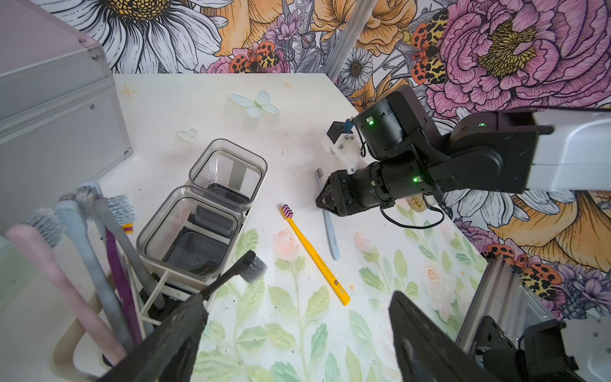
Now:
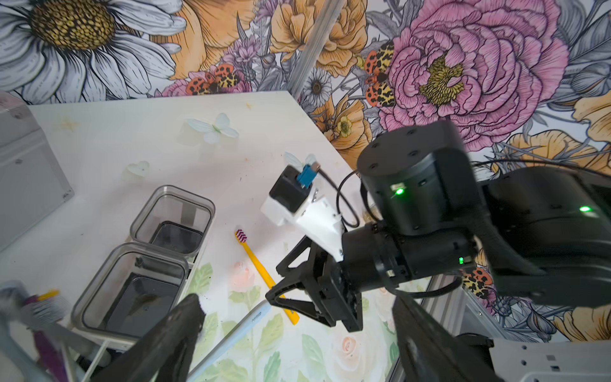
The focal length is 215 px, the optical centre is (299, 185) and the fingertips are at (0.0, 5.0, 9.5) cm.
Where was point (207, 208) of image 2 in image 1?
[257, 166]
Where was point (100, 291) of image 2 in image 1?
[161, 228]
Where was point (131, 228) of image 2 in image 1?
[189, 173]
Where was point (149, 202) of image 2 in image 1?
[205, 153]
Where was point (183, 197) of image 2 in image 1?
[235, 153]
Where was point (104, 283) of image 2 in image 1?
[165, 222]
